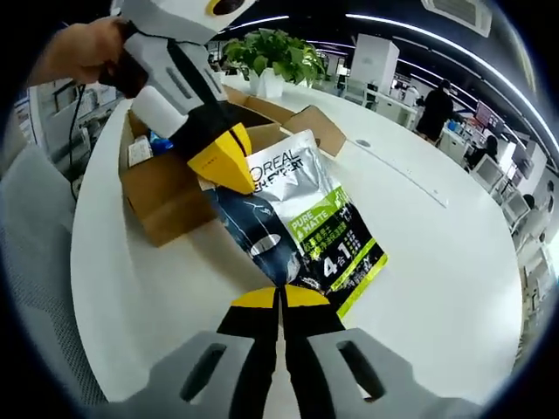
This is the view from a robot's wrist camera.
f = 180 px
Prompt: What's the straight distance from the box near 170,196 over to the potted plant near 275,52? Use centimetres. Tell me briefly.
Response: Around 61.9cm.

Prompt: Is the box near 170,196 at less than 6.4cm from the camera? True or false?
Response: False

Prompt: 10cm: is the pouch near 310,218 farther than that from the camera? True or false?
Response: True

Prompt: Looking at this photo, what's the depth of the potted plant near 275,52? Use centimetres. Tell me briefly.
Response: Looks like 46.6cm.

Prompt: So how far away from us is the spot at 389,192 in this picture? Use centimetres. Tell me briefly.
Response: Its depth is about 26.7cm.

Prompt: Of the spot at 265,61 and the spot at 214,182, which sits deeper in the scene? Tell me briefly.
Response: The spot at 265,61 is the farther one.

